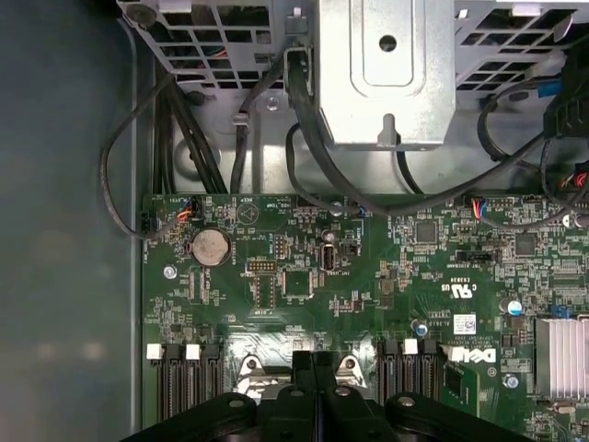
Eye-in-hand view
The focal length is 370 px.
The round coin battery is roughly 0.022 m across.
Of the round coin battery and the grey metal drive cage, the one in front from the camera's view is the grey metal drive cage.
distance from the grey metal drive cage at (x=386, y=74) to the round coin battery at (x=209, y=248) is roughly 0.127 m
